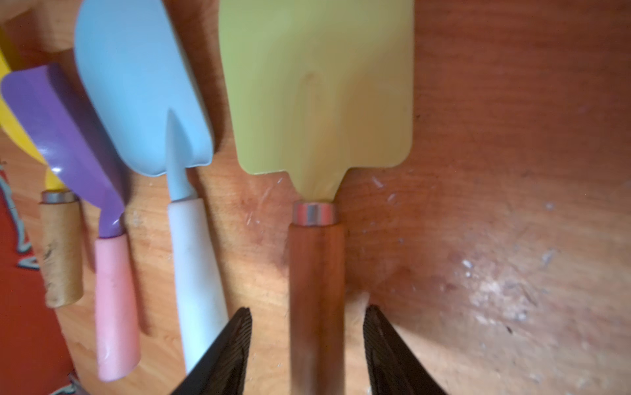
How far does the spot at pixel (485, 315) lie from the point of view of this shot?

3.2 inches

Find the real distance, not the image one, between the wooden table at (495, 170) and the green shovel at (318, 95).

2.5 inches

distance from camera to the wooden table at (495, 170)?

2.8 inches

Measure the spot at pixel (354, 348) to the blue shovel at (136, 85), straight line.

6.3 inches

